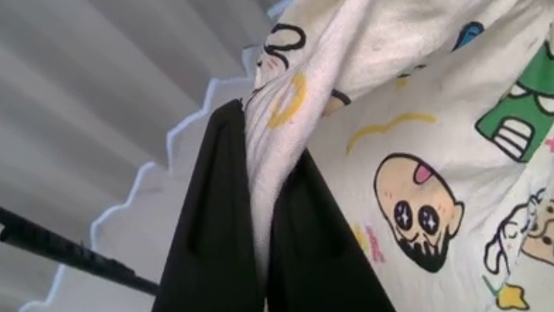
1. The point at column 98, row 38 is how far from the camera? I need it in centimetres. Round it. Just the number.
119
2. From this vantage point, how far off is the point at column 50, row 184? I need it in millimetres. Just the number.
1305
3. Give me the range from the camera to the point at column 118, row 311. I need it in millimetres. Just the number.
1343
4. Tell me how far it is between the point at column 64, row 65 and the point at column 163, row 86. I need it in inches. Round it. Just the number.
13
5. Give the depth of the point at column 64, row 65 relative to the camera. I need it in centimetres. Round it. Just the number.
116
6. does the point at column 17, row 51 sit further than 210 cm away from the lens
no
